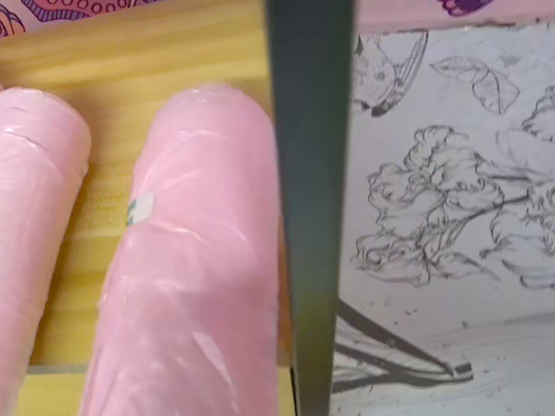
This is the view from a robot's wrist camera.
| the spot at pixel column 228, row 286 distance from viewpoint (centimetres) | 17.3 |
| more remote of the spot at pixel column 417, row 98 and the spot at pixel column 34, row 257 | spot at pixel column 417, row 98 |
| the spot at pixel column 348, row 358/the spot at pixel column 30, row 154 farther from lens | spot at pixel column 348, row 358 |
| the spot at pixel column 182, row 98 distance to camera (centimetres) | 21.0 |
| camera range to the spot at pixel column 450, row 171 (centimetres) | 45.0 |
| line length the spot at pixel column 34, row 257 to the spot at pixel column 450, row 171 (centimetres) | 33.7 |
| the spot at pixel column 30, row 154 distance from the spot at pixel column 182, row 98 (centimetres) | 6.3 |
